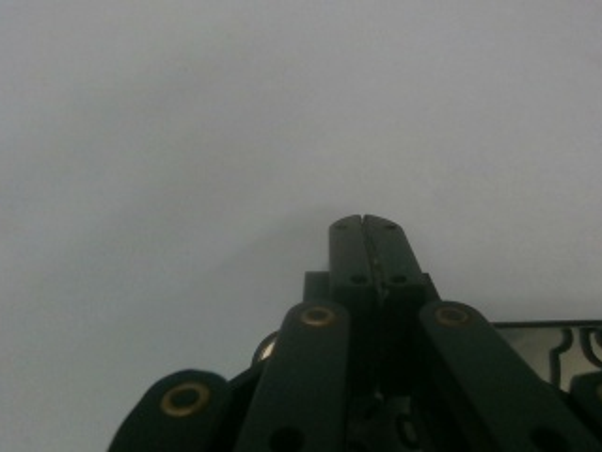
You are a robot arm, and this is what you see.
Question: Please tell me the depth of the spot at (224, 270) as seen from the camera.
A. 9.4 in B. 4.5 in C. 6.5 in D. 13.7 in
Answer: B

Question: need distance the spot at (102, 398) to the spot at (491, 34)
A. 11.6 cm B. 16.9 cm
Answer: B

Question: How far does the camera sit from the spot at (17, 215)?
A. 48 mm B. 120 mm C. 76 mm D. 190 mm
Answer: B

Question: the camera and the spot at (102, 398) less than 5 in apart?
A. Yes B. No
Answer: A

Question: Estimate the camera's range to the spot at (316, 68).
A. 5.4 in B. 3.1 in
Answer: A

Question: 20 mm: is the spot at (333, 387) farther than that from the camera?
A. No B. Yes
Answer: B

